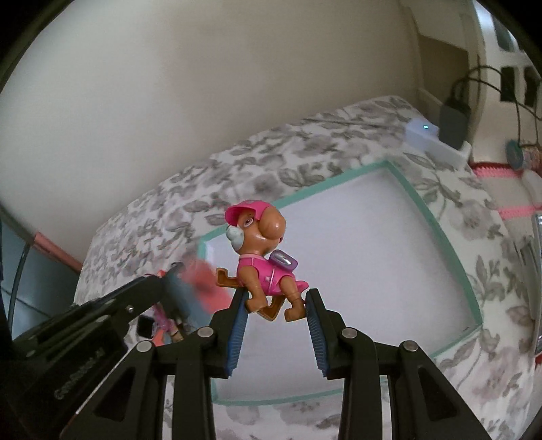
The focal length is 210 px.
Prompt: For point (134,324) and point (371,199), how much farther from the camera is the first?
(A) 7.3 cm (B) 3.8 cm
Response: A

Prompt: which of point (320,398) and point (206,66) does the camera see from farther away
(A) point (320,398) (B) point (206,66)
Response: B

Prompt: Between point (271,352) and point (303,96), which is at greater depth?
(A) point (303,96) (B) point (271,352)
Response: A

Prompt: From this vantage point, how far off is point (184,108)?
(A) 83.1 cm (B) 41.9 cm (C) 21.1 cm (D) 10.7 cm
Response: B

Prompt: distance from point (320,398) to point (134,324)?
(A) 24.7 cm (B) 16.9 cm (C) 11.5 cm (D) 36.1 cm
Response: D

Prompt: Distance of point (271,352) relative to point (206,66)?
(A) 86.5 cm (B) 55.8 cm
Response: B

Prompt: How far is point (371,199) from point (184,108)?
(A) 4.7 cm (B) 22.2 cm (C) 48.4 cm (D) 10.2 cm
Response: C

